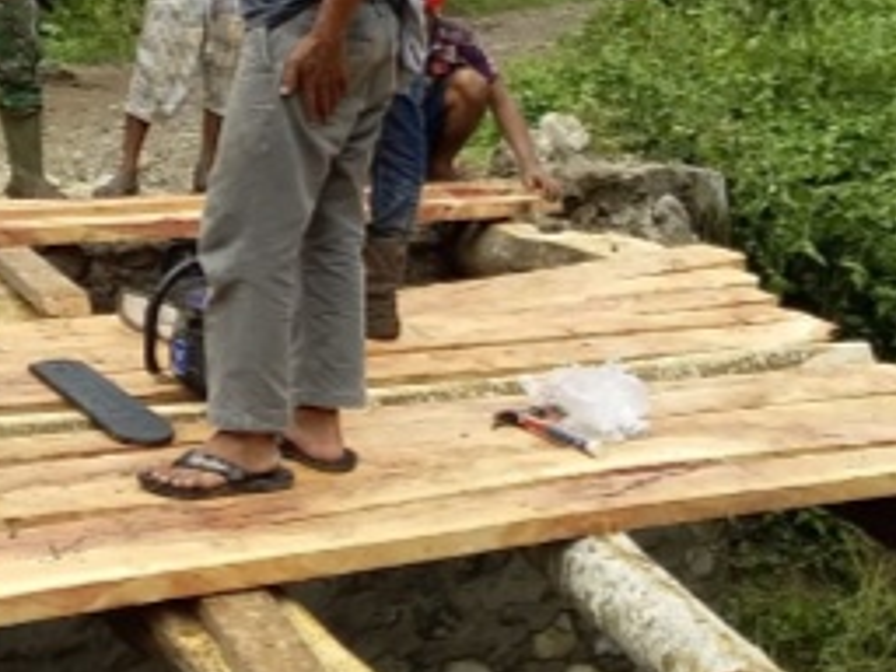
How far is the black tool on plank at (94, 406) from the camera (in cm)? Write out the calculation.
Edges: (38, 360), (164, 446)
True size ≈ 30.4 cm
Apparent size = √((164 - 38)² + (446 - 360)²) = 153 px
Focal length ≈ 1980 px
Distance from the camera = focal length · true size / apparent size = 1980 · 30.4 / 153 = 393.4 cm
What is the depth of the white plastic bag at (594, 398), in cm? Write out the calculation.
Edges: (530, 403), (648, 392)
True size ≈ 24.2 cm
Apparent size = √((648 - 530)² + (403 - 392)²) = 119 px
Distance from the camera = focal length · true size / apparent size = 1980 · 24.2 / 119 = 402.7 cm
